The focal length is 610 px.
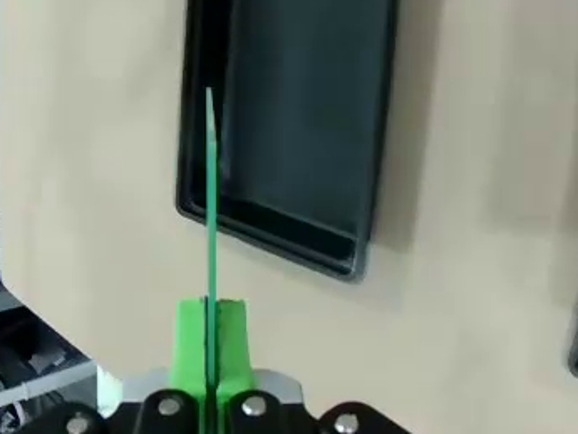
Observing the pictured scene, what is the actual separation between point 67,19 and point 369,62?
306mm

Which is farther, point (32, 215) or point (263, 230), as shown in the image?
point (32, 215)

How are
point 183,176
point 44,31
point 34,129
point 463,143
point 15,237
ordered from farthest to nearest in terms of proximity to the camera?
point 15,237, point 34,129, point 44,31, point 183,176, point 463,143

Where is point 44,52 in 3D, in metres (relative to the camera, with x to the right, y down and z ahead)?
(-0.225, -0.152, 0.509)

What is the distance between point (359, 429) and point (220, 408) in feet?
0.097

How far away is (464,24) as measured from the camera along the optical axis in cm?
26.5

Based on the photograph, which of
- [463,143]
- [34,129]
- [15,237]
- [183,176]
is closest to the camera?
[463,143]

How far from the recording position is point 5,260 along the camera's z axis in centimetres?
63.4

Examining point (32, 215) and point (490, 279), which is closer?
point (490, 279)

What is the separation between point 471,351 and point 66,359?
2.223 metres

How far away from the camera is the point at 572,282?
25.3cm

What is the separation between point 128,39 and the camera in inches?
16.77

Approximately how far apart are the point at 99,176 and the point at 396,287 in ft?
0.914

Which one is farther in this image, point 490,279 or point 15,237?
point 15,237

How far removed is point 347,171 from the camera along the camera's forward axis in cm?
32.2

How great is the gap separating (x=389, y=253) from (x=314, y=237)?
0.042 meters

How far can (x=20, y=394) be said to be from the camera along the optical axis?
1843mm

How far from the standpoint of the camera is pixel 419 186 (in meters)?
0.297

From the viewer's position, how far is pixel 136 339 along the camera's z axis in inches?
18.85

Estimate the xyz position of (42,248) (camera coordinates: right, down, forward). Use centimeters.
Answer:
(-24.6, 3.5, 56.6)

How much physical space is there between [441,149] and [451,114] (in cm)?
1.8

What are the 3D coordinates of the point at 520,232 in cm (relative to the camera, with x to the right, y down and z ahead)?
(10.8, 0.8, 26.7)

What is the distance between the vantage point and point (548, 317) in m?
0.263
